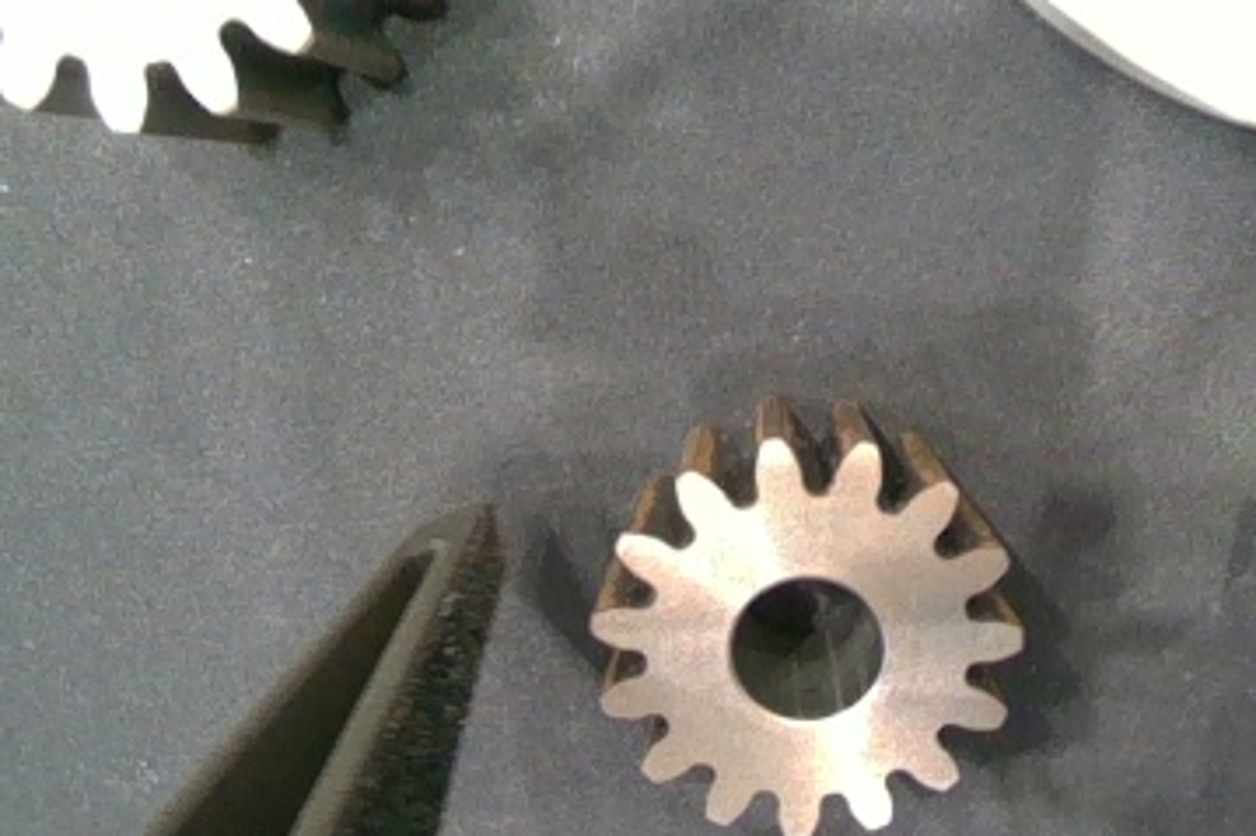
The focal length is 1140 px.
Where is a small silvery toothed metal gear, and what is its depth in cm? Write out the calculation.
Location: (806, 620)
Edge pixels: (714, 821), (907, 436)
Size in pixels = sqrt((907 - 714)^2 + (821 - 436)^2) = 431 px
True size: about 4.6 cm
Depth = focal length * true size / size in pixels = 1140 * 4.6 / 431 = 12.2 cm
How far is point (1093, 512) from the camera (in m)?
0.13
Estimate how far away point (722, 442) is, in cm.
12.5
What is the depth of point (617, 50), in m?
0.12
